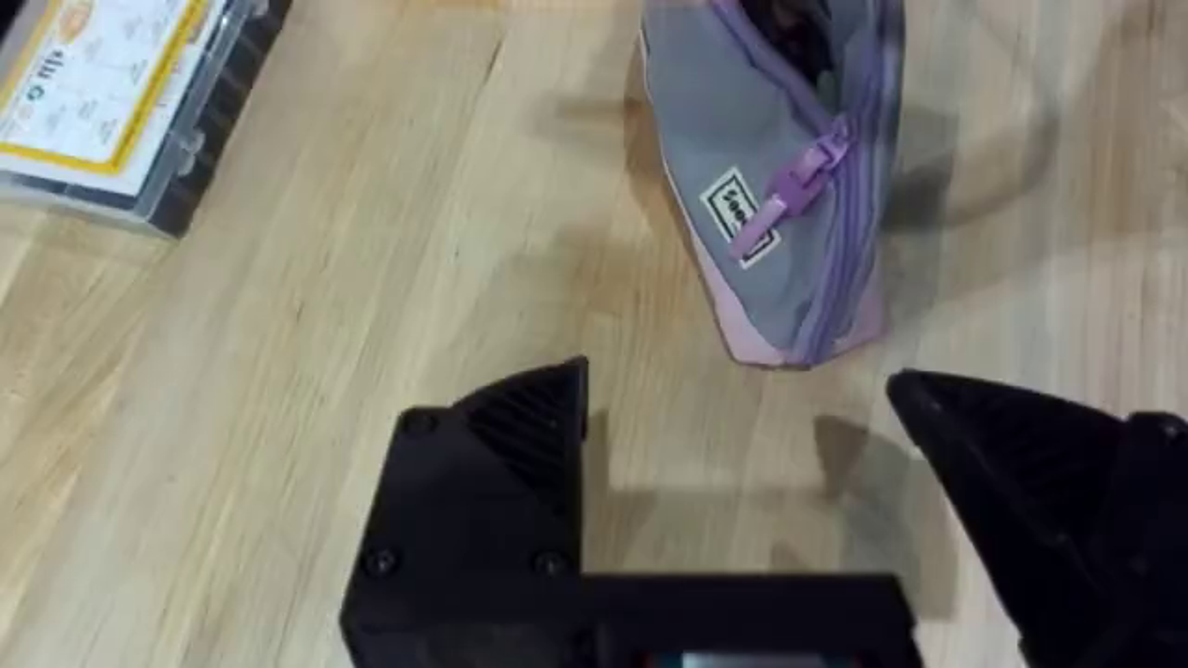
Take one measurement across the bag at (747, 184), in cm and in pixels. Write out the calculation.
Actual size ≈ 9.4 cm
Edges: (671, 184), (888, 184)
Apparent size = 888 − 671 = 217 px
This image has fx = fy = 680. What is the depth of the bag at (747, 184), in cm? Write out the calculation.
Depth = focal length × actual size / apparent size = 680 × 9.4 / 217 = 29.5 cm
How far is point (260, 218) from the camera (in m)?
0.372
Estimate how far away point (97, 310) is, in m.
0.366
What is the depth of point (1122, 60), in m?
0.348
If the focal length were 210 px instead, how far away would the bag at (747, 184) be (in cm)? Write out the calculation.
Depth = focal length × actual size / apparent size = 210 × 9.4 / 217 = 9.1 cm
